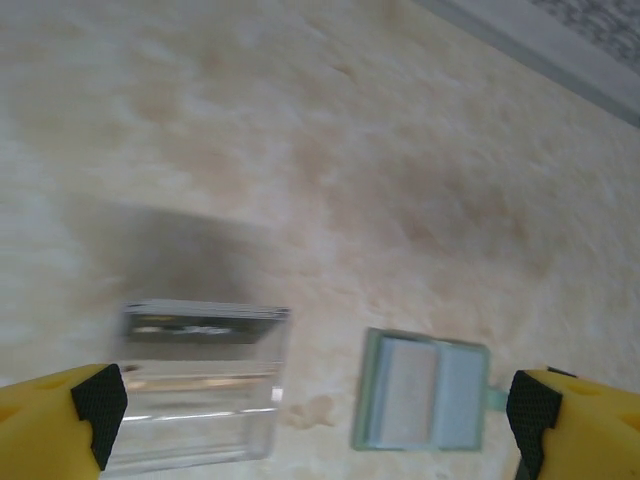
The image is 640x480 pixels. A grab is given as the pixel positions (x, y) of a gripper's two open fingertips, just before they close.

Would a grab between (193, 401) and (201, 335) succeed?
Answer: Yes

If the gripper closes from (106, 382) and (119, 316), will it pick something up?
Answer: No

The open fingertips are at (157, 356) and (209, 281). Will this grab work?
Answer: Yes

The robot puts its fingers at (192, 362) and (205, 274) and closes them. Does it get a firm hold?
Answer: Yes

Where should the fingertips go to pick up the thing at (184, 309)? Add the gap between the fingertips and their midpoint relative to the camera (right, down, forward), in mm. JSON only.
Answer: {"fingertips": [[201, 351], [207, 283]], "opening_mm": 43, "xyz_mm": [-69, 47, 248]}

